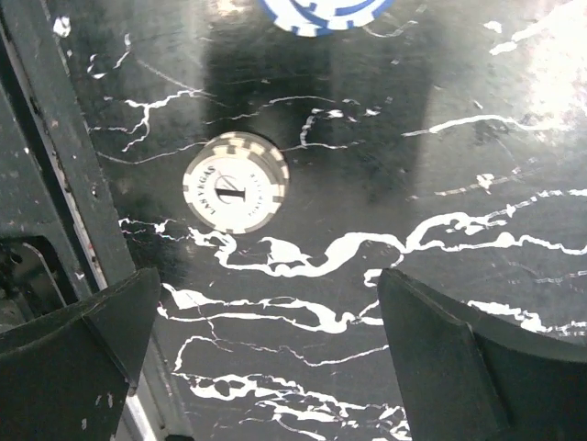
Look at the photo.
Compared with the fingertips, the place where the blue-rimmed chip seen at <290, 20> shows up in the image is higher.
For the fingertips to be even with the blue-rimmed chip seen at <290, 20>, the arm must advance 6 centimetres.
